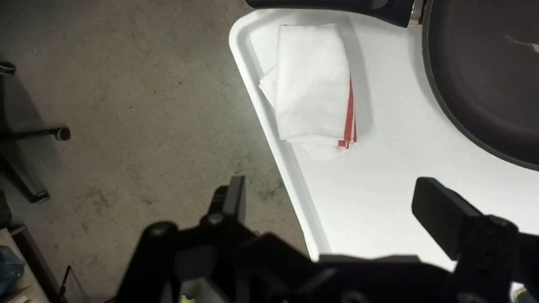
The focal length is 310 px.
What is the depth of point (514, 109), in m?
0.369
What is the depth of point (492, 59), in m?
0.364
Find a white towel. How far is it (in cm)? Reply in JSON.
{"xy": [313, 84], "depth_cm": 37.5}
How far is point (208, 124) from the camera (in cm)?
131.3
